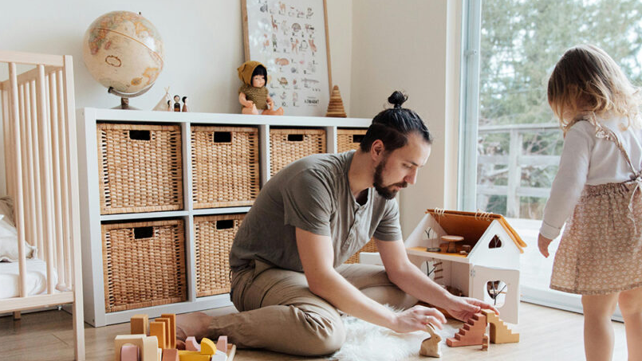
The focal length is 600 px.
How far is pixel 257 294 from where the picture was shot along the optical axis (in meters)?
1.84

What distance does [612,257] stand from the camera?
1416mm

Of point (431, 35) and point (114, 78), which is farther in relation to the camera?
point (431, 35)

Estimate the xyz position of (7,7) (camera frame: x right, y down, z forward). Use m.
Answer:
(-1.17, -0.65, 2.25)

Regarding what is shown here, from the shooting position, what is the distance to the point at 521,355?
173 cm

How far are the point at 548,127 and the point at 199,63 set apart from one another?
1500mm

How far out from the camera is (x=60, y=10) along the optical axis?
236 centimetres

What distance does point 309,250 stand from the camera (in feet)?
5.56

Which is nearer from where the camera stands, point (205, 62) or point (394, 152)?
point (394, 152)

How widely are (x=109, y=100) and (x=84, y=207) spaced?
53cm

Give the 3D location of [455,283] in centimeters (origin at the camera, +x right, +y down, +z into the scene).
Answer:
(51, 39, 229)

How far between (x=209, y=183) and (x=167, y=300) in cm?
48

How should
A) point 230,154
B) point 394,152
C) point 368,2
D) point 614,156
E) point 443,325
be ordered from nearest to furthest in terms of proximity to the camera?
1. point 614,156
2. point 394,152
3. point 443,325
4. point 230,154
5. point 368,2

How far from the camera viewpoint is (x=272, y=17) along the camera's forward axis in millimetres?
2889

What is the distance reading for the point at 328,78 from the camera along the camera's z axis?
3.08 m

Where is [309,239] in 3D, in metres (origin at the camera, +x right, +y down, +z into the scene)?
(-0.03, 0.17, 1.69)

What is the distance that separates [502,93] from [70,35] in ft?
5.80

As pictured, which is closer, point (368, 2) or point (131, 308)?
point (131, 308)

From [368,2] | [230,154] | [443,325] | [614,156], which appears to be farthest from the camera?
[368,2]

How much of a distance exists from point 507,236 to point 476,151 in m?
0.61

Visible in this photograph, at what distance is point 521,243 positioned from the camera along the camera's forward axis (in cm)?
214

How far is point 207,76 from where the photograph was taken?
2729 millimetres

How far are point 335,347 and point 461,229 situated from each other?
0.83 meters
